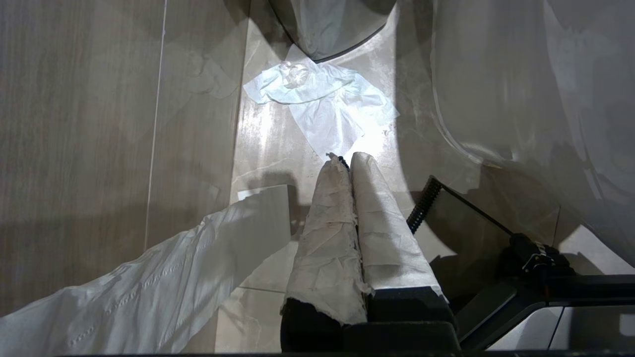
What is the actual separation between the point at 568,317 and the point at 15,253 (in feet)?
1.649

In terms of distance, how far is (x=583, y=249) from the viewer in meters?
0.623

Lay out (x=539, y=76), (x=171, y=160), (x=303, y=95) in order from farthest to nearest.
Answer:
(x=303, y=95), (x=171, y=160), (x=539, y=76)

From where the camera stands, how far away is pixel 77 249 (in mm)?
247

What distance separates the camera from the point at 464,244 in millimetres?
615

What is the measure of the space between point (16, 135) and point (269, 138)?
0.428 m

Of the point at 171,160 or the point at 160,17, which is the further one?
the point at 171,160

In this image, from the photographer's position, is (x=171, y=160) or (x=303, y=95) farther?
(x=303, y=95)

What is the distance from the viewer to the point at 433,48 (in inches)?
23.18

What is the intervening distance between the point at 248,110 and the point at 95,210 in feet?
1.246

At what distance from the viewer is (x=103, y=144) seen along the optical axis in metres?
0.264

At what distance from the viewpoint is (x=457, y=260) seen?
617 mm

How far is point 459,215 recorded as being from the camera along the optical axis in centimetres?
61.4

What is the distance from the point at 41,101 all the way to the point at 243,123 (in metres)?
0.408

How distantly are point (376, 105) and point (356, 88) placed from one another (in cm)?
4.9

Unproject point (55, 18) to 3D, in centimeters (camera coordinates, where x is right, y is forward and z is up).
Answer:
(-16.7, 20.5, 10.4)

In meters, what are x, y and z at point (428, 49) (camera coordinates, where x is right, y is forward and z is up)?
(0.200, 0.592, 0.241)

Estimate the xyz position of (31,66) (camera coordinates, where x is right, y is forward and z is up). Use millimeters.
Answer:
(-173, 194, 69)

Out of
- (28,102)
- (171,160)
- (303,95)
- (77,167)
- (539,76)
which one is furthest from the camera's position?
(303,95)

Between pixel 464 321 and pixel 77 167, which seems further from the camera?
pixel 464 321

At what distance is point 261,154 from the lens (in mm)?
607

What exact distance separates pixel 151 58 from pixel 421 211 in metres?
0.498

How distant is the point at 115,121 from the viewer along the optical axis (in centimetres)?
27.4
